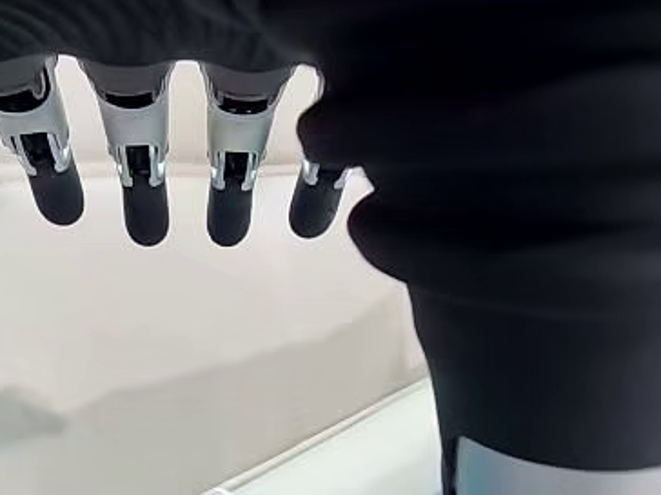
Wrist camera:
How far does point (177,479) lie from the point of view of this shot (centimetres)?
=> Around 27 centimetres.
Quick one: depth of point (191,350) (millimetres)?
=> Close to 296 millimetres.
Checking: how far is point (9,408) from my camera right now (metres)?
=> About 0.22 metres.
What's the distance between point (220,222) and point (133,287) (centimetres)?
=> roughly 12 centimetres
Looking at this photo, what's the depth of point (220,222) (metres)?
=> The camera is 0.18 metres from point (220,222).
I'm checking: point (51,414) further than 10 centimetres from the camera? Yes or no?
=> Yes
